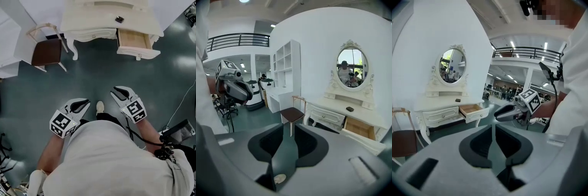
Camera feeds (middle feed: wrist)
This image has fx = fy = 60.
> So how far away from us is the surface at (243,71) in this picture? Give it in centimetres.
275.0 centimetres
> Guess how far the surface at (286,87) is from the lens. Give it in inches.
70.6 inches
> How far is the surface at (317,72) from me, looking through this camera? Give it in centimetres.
103.7 centimetres
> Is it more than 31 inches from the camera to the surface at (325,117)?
No
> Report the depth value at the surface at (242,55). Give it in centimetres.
170.2 centimetres
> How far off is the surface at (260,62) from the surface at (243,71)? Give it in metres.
1.271 metres
